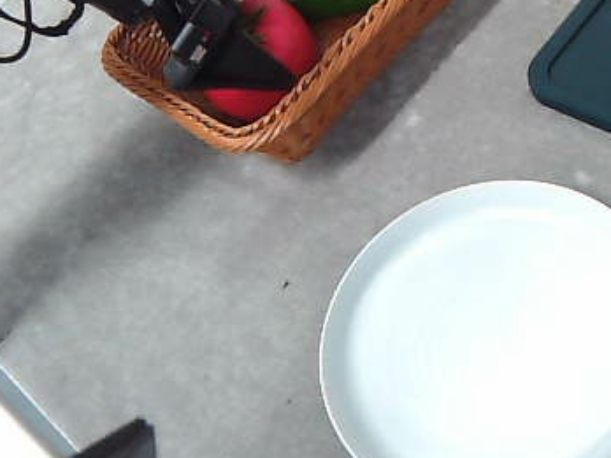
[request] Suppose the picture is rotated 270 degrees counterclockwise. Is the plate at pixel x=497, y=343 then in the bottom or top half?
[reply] bottom
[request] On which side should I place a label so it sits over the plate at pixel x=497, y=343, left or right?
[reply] right
